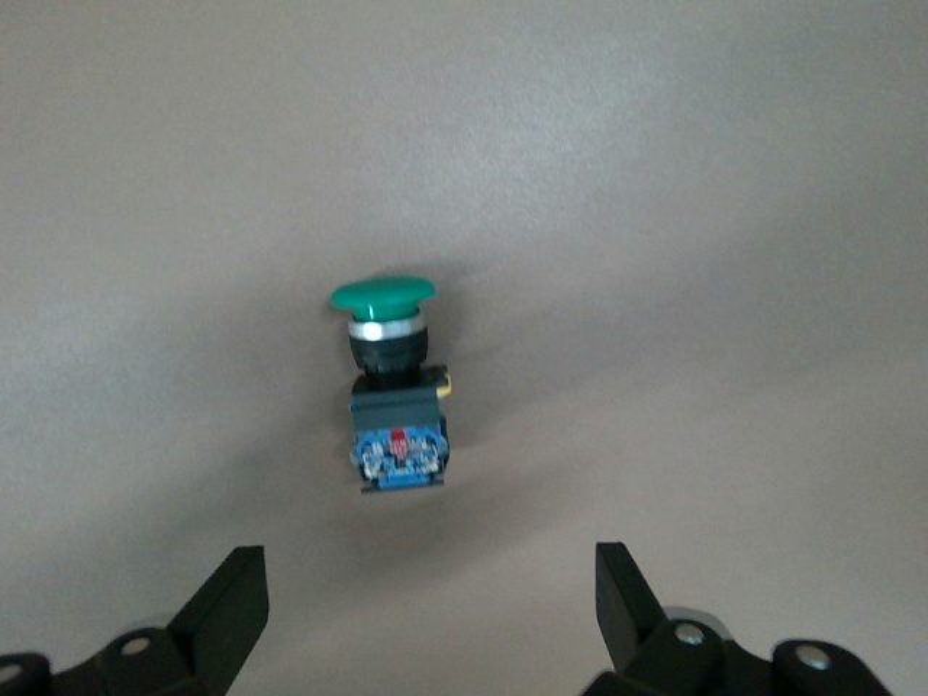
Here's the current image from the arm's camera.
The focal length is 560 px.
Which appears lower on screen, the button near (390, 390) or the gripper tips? the gripper tips
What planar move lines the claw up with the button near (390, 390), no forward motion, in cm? 1.7 centimeters left, 3.9 centimeters up
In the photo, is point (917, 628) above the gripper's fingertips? no
